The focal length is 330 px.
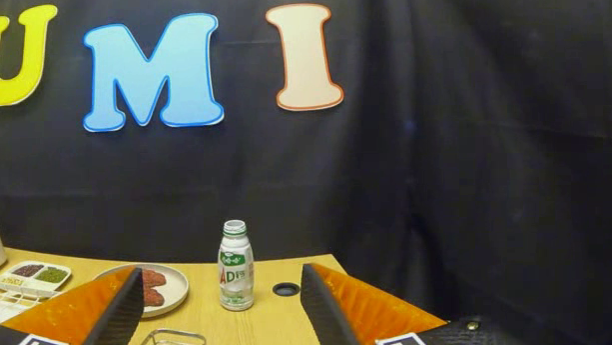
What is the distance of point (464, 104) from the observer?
665mm

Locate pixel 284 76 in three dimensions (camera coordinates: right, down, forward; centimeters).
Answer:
(-4.5, -25.2, 72.4)

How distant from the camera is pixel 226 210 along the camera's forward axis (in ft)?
2.449

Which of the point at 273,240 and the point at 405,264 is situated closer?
the point at 273,240

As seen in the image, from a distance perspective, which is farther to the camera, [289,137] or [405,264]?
[405,264]

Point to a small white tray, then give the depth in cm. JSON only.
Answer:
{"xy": [37, 276], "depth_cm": 49.0}

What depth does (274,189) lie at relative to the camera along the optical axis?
0.764 m

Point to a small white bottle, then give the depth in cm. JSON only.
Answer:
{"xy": [235, 267], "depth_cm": 50.9}

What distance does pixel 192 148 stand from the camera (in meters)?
0.703

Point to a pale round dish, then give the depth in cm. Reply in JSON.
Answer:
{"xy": [169, 289], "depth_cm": 57.6}

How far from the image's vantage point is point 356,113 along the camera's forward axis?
0.781 m

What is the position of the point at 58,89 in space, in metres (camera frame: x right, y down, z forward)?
(-0.584, -0.221, 0.593)

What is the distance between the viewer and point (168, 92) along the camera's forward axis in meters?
0.666

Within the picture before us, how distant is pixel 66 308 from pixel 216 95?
670mm

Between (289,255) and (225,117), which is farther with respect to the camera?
(289,255)

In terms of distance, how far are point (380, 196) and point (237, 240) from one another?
46.1 cm

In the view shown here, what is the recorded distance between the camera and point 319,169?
782 millimetres

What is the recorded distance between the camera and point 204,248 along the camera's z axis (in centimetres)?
75.0

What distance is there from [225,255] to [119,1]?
0.713m

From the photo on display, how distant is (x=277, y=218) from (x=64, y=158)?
548 millimetres
